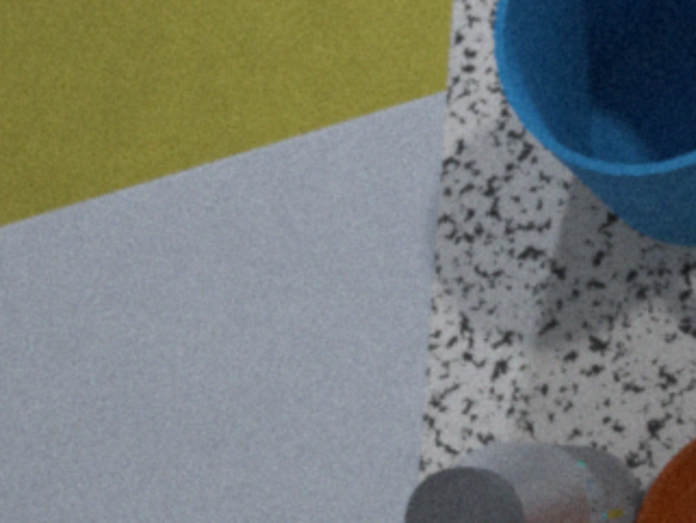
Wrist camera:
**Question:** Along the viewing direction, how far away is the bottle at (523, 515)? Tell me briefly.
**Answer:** Looks like 29.2 cm.

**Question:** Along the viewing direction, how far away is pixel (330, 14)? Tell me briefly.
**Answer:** Looks like 142.0 cm.

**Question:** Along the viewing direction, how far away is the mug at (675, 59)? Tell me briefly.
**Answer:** Looks like 41.5 cm.

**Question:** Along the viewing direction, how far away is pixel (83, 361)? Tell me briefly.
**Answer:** Looks like 52.2 cm.

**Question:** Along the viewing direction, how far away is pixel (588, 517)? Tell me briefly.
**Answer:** Looks like 32.3 cm.

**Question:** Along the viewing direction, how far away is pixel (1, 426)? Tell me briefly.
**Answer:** Looks like 53.7 cm.

